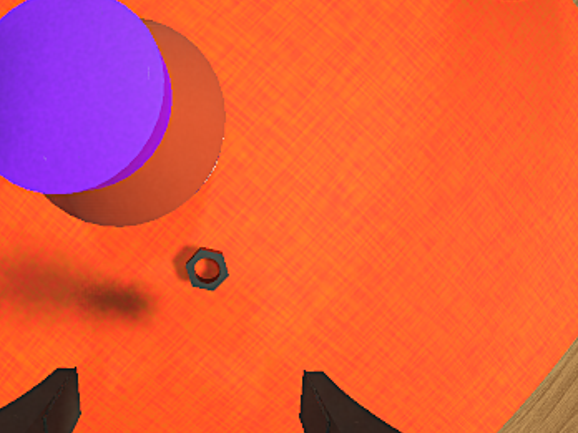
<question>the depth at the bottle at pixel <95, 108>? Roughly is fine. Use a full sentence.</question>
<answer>In camera coordinates, the bottle at pixel <95, 108> has a depth of 0.06 meters.</answer>
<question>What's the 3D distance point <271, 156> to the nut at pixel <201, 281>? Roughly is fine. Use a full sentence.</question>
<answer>Point <271, 156> and the nut at pixel <201, 281> are 0.06 meters apart.</answer>
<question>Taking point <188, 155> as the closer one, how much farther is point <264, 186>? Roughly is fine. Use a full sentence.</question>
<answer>In this image, point <264, 186> is behind point <188, 155> by roughly 0.11 meters.</answer>
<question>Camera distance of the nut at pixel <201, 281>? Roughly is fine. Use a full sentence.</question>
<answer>The distance from the camera to the nut at pixel <201, 281> is 0.20 meters.</answer>
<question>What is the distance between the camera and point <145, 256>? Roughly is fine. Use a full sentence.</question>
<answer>From where the picture was taken, point <145, 256> is about 0.20 meters away.</answer>
